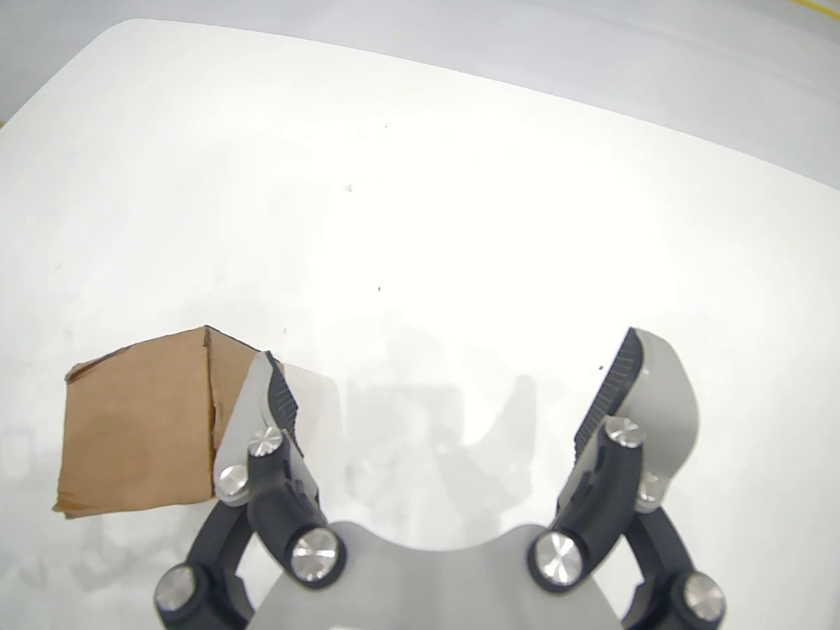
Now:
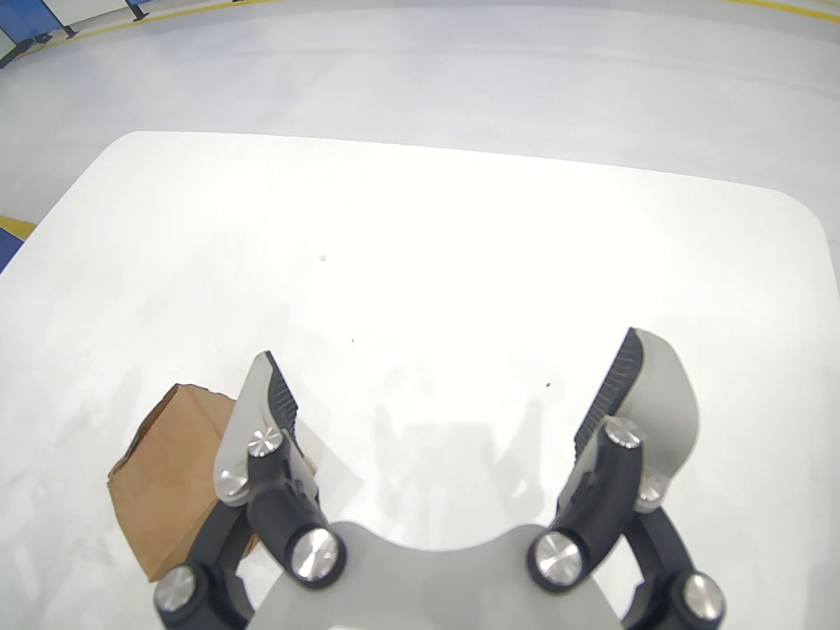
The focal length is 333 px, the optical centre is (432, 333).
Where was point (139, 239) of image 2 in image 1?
[128, 139]
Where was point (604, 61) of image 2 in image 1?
[649, 34]
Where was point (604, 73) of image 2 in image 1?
[648, 47]
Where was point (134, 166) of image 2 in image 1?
[129, 55]
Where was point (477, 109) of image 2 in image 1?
[510, 62]
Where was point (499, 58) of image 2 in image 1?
[541, 10]
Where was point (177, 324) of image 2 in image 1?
[167, 244]
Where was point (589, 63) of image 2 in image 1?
[634, 33]
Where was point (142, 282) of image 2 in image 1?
[128, 189]
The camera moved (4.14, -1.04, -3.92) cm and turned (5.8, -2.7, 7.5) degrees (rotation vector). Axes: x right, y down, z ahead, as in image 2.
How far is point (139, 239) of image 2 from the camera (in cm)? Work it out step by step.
In image 1: (128, 139)
Lens distortion: too large to triangulate
Depth ≈ 39.9 cm
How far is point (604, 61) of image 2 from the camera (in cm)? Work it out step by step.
In image 1: (649, 34)
Lens distortion: too large to triangulate
Depth ≈ 148.6 cm
